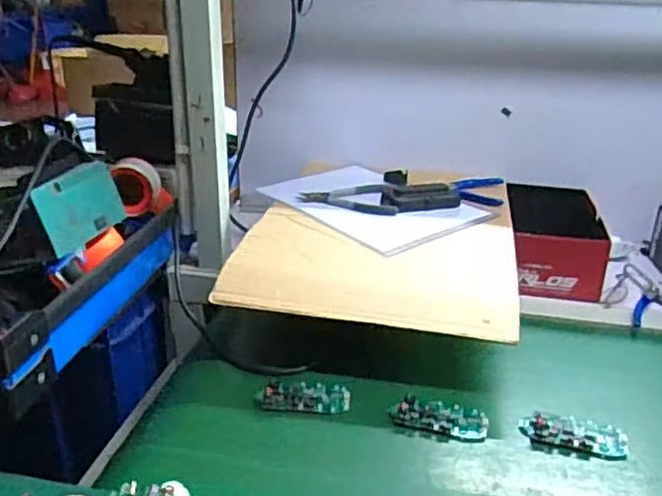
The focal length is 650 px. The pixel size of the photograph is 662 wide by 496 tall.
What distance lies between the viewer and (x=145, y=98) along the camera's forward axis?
0.984 meters

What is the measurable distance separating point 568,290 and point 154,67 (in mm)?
682

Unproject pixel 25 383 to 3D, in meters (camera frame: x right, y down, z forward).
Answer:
(-0.293, 0.130, 0.619)

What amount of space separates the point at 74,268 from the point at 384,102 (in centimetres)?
59.8

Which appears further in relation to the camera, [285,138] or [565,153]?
[285,138]

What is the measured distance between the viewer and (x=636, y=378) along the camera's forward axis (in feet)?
2.385

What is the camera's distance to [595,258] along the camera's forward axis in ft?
2.820

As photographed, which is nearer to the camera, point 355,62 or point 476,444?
point 476,444

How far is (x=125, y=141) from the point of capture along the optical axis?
3.265 ft

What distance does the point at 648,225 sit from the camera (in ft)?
3.231

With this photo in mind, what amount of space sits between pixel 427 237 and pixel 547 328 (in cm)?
20.5

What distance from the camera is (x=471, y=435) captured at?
0.628m

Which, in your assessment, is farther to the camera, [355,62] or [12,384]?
[355,62]

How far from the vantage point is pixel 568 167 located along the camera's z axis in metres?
1.006

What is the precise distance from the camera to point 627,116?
0.962 metres

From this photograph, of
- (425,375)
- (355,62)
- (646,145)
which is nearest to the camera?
(425,375)

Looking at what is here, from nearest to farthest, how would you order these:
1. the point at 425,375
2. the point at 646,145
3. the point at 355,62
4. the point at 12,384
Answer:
the point at 12,384 → the point at 425,375 → the point at 646,145 → the point at 355,62

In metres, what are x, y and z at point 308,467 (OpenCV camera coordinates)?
(-0.021, 0.205, 0.599)

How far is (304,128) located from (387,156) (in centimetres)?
15.5

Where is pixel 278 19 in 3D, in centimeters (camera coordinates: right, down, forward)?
(-8.3, -36.0, 101.9)

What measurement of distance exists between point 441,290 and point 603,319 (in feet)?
0.856

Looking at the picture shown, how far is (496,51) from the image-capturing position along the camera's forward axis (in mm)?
977

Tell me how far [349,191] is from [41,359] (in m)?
0.472
